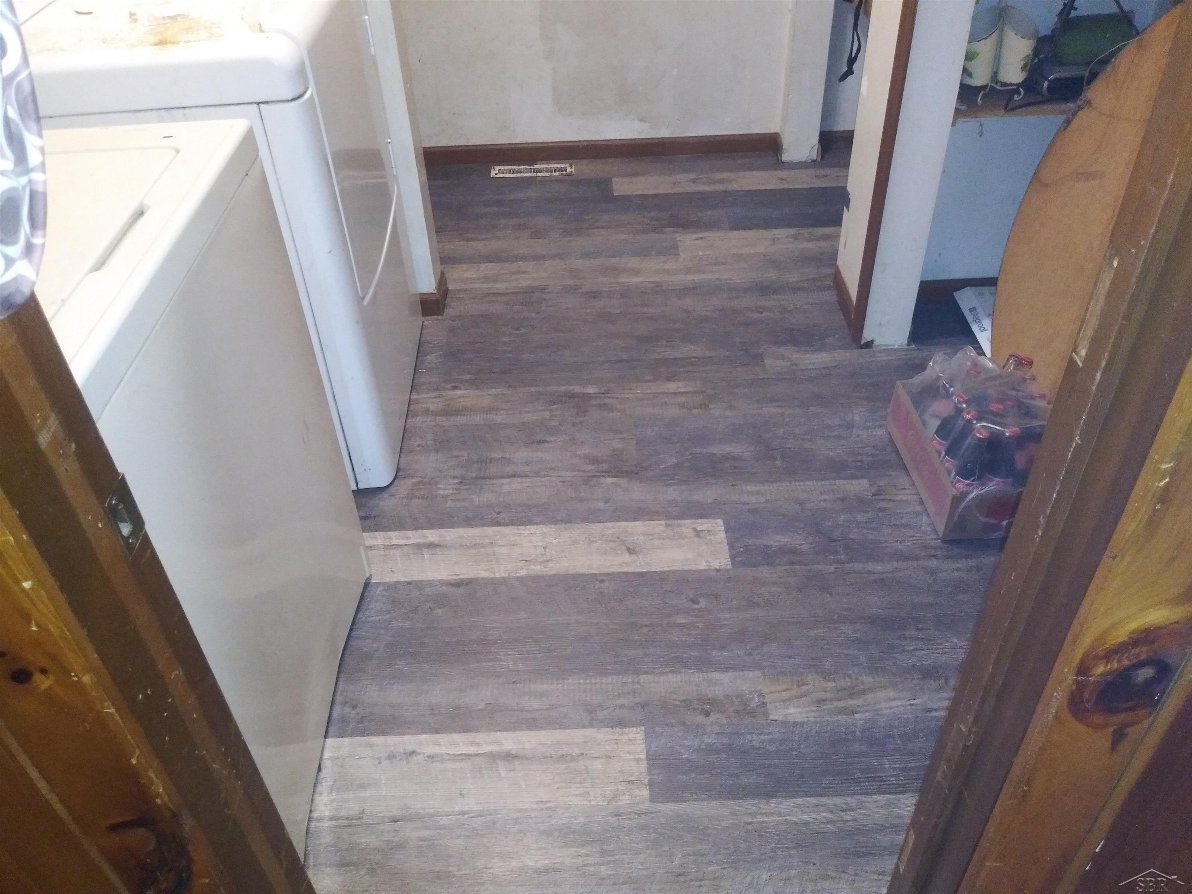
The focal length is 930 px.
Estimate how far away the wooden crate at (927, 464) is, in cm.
201.4
